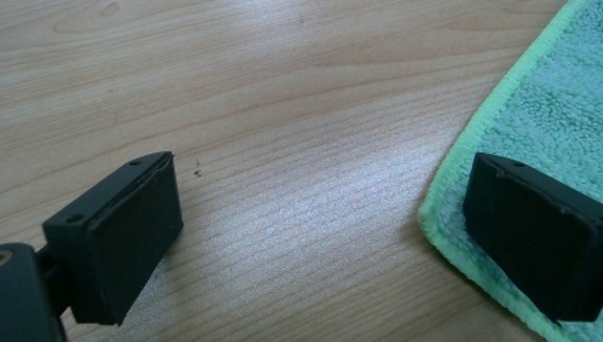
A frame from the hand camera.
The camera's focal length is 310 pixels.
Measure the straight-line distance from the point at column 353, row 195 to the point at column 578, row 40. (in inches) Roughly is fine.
About 5 inches, straight-line.
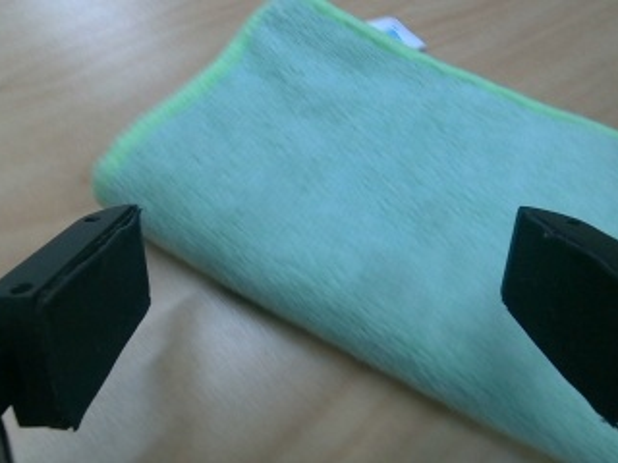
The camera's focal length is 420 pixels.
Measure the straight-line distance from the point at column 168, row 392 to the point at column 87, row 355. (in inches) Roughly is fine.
About 2 inches, straight-line.
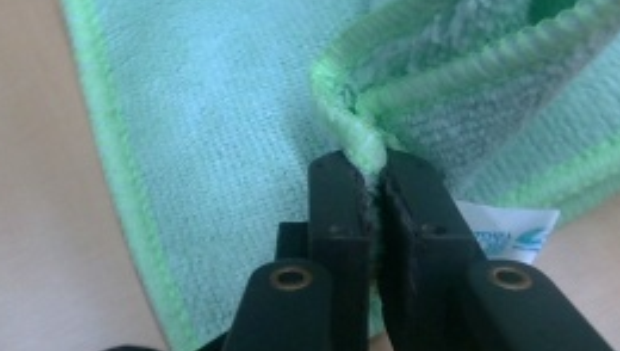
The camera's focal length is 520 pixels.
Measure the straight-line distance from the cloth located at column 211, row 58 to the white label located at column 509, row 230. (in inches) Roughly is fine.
About 3 inches, straight-line.
